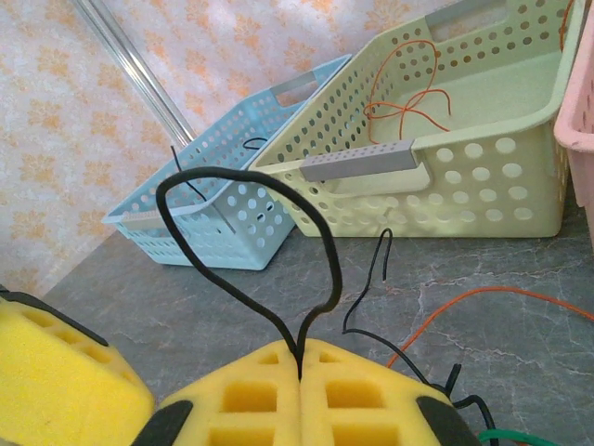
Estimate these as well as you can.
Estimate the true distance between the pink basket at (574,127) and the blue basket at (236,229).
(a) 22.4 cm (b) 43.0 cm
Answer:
a
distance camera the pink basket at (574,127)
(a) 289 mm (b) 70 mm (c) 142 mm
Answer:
c
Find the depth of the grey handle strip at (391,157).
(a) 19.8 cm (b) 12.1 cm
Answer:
a
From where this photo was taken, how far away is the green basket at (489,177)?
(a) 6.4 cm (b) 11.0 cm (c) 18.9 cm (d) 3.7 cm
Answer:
c
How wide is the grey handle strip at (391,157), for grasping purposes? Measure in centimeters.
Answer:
1.7 cm
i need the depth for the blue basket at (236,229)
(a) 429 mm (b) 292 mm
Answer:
b
